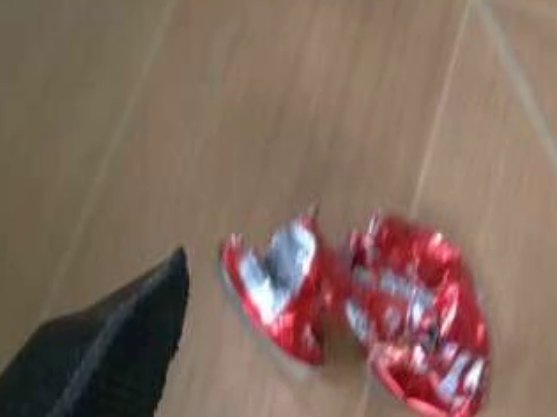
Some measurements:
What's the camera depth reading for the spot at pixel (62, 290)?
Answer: 11.3 in
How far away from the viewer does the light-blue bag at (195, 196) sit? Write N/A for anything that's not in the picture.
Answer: N/A
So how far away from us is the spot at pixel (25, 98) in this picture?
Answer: 12.7 in
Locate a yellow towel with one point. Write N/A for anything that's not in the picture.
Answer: N/A
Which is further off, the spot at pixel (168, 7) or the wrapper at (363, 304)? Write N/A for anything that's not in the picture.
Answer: the spot at pixel (168, 7)
